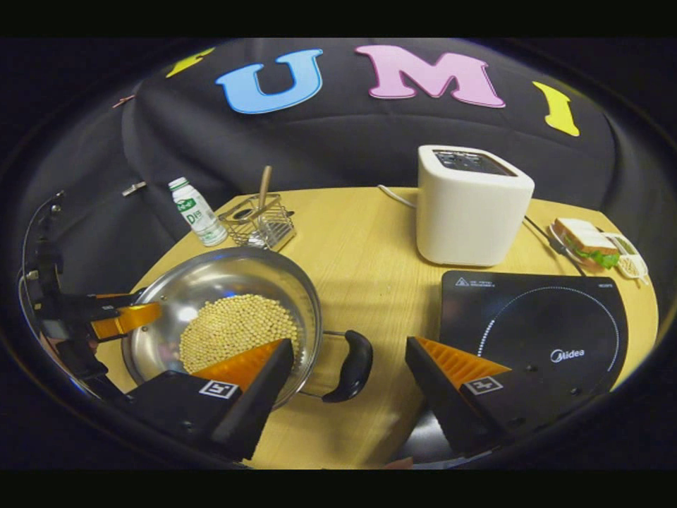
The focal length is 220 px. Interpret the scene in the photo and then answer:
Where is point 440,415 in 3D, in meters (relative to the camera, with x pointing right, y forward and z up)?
(0.048, 0.061, -0.086)

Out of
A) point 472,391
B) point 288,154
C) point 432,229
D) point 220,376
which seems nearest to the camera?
point 472,391

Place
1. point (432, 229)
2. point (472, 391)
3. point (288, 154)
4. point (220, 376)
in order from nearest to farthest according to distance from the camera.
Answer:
1. point (472, 391)
2. point (220, 376)
3. point (432, 229)
4. point (288, 154)

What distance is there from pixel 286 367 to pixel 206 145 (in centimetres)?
81.1

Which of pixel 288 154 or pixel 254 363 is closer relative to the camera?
pixel 254 363

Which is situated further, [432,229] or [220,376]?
[432,229]

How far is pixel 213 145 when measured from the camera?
1.795ft

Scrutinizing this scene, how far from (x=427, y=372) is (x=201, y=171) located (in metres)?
0.886

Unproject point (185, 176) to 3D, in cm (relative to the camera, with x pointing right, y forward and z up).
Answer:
(-59.5, 58.9, 35.8)

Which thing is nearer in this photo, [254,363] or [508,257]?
[254,363]

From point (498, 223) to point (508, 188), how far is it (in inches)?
2.03

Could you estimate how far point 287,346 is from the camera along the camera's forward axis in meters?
0.127

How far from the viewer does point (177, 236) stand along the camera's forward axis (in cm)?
75.0

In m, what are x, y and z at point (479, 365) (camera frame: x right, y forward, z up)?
(0.074, 0.077, -0.065)

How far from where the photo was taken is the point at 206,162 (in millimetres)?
590

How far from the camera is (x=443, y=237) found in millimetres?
226

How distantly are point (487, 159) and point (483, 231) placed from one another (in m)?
0.144

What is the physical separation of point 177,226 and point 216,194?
261 millimetres

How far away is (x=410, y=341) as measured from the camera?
126 mm

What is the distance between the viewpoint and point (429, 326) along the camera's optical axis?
0.659 feet

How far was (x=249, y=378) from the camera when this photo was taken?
0.080m

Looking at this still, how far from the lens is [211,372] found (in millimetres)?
78

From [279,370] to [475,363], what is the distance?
11.3 centimetres
